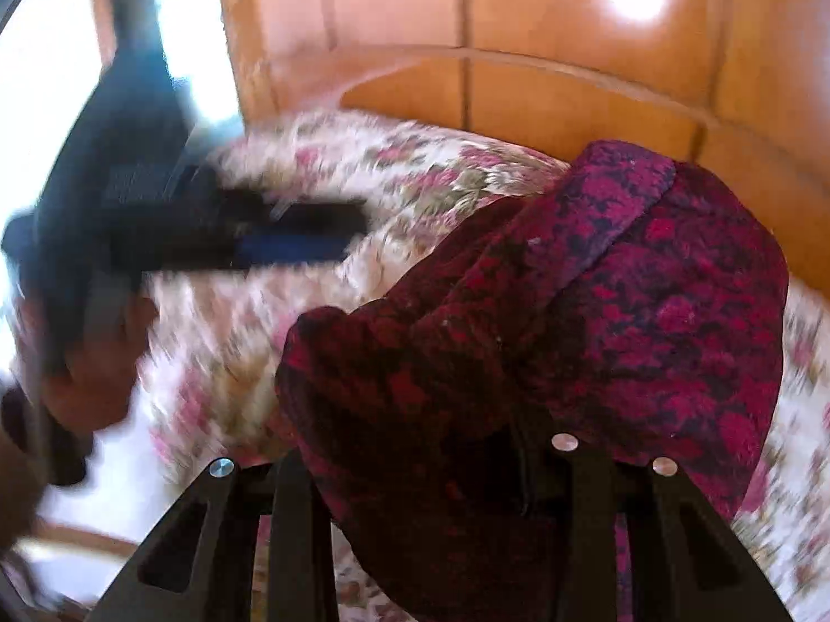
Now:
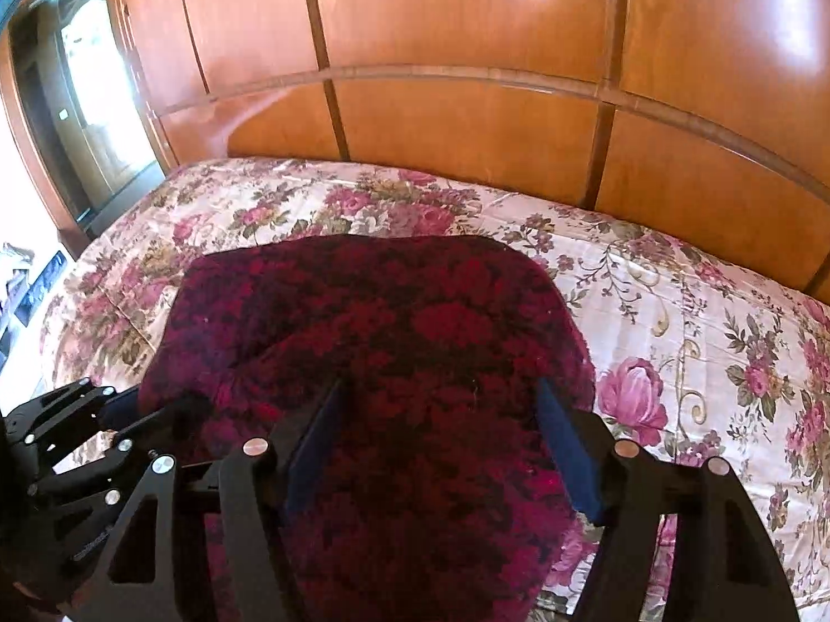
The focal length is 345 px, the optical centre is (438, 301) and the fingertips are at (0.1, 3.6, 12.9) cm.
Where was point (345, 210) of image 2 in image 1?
[482, 163]
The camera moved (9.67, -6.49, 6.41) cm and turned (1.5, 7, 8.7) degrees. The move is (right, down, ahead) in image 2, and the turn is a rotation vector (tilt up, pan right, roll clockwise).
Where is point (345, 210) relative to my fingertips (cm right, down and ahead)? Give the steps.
Same point in image 1: (482, 163)
Lens distortion: too large to triangulate
Depth by eye ≈ 33.7 cm
Right of the camera ≈ -9.5 cm
Down from the camera ≈ -9.4 cm
From the fingertips = (right, down, depth) - fingertips = (-9.5, -9.4, 33.7) - (0.1, 3.6, 12.9) = (-9.6, -13.0, 20.8) cm
Between the fingers? no
